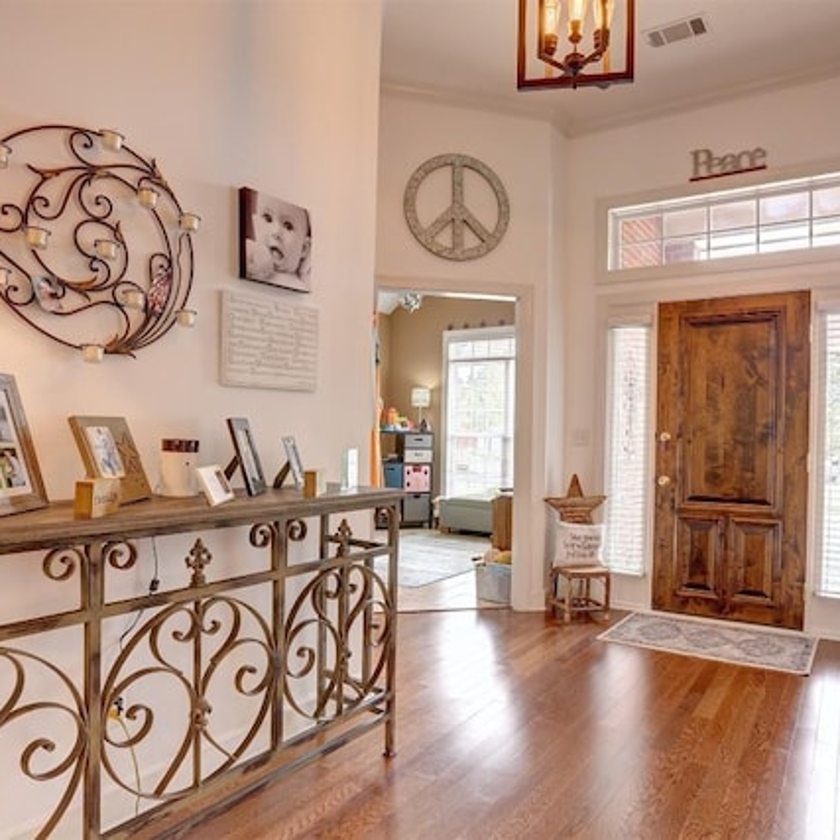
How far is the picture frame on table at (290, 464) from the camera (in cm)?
250.4
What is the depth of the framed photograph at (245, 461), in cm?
228.5
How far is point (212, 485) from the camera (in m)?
2.025
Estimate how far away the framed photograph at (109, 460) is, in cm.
193.7
